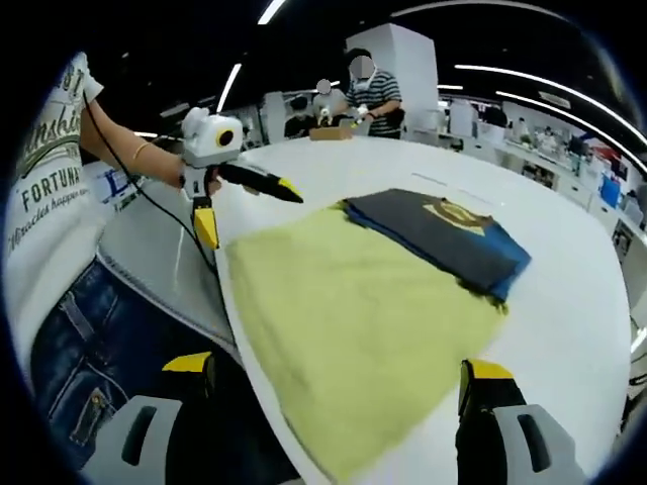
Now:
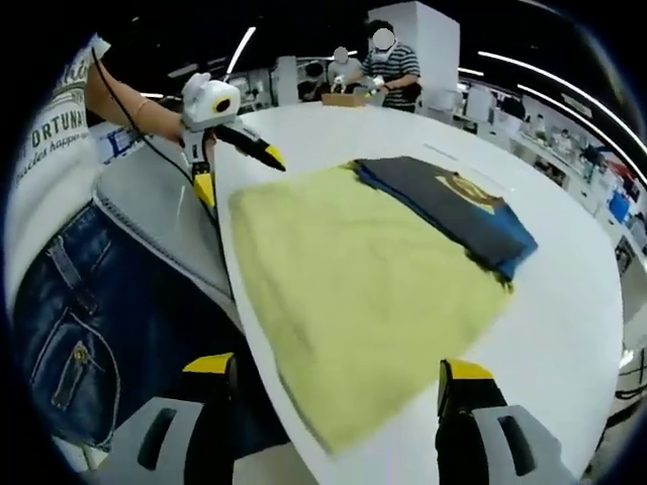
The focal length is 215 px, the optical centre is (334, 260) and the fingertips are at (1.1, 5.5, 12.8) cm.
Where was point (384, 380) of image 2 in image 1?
[381, 415]
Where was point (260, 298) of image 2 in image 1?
[259, 342]
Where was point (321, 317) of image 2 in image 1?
[318, 361]
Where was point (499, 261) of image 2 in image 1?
[492, 283]
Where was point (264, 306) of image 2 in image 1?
[264, 350]
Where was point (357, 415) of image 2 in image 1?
[359, 448]
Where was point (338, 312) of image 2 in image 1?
[333, 355]
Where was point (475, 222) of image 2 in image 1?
[465, 247]
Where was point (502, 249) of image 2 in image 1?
[494, 270]
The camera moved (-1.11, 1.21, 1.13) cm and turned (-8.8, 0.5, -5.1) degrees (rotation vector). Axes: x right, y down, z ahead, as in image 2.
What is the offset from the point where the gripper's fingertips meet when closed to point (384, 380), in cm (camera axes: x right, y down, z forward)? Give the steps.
In image 1: (381, 415)
Lens distortion: large, but it mostly cancels out here
Corrected for the turn = (381, 415) rotated by (8.8, -0.5, 5.1) degrees = (364, 372)
Parallax in x = 364 − 384 = -20 px
Pixels from centre = 364 − 334 = 30 px
Depth = (focal length × move right − pixels from centre × move ahead) ÷ parallax = (215 × (-1.11) − 30 × 1.13) ÷ (-20) = (-238.65 − 33.9) ÷ (-20) = -272.55 ÷ (-20) = 13.6 cm
Right of the camera ≈ 3.7 cm
Down from the camera ≈ 8.7 cm
Offset = (right, down, depth) − fingertips = (3.7, 8.7, 13.6) − (1.1, 5.5, 12.8) = (2.6, 3.2, 0.8) cm
Between the fingers? no
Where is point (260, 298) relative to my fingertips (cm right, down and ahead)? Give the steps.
In image 1: (259, 342)
Lens distortion: small
Corrected for the turn = (259, 342) rotated by (8.8, -0.5, 5.1) degrees = (255, 300)
Parallax in x = 255 − 260 = -5 px, too small to triangulate
Depth by eye ≈ 18.8 cm
Right of the camera ≈ -6.9 cm
Down from the camera ≈ 3.5 cm
Offset = (right, down, depth) − fingertips = (-6.9, 3.5, 18.8) − (1.1, 5.5, 12.8) = (-8.0, -2.0, 6.0) cm
Between the fingers? no
